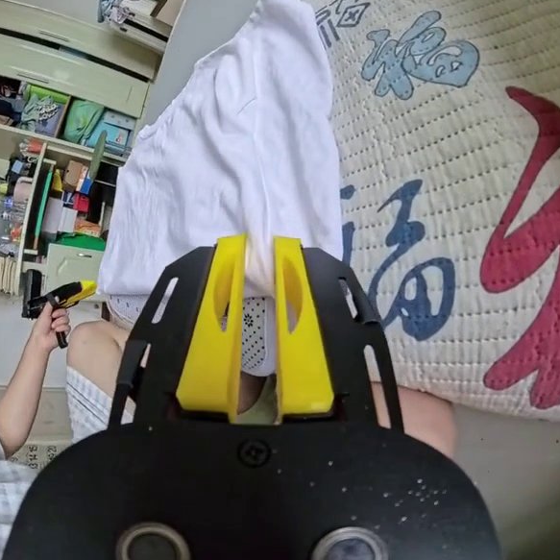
* **lens-to-point (104, 172) distance:** 2.0 m
* **lens-to-point (91, 228) distance:** 2.2 m
* **lens-to-point (50, 78) distance:** 1.5 m
* **lens-to-point (92, 338) distance:** 0.5 m
* **lens-to-point (79, 129) distance:** 1.8 m
* **line length point (79, 129) to point (451, 346):** 2.9 m
